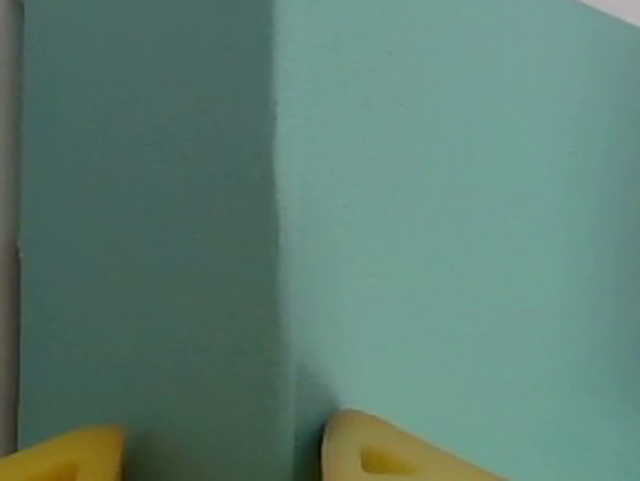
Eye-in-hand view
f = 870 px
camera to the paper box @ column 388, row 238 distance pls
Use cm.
10.4 centimetres
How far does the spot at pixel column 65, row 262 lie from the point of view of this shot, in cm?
9.8 centimetres
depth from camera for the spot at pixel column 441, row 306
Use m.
0.116 metres
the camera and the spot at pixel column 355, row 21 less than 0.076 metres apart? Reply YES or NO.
NO
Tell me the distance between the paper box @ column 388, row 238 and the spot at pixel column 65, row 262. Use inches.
1.5 inches
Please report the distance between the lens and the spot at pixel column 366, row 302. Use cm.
10.0 centimetres
